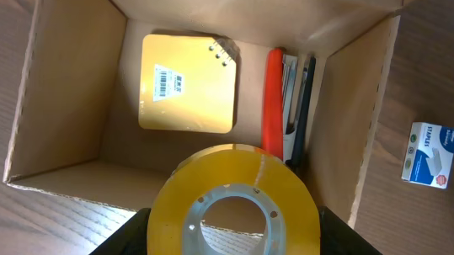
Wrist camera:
The camera's distance to the tape roll comes out to 3.1 inches.
The longest measurement of the box at (433, 138) is around 2.0 inches.
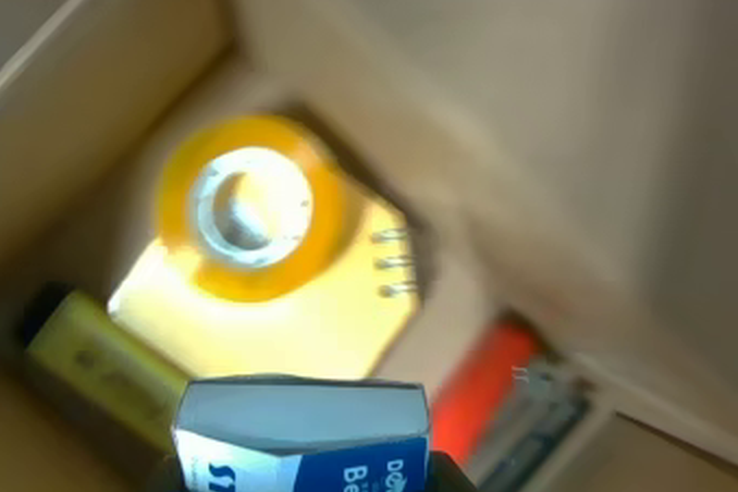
The camera's distance to the tape roll comes out to 8.3 inches.
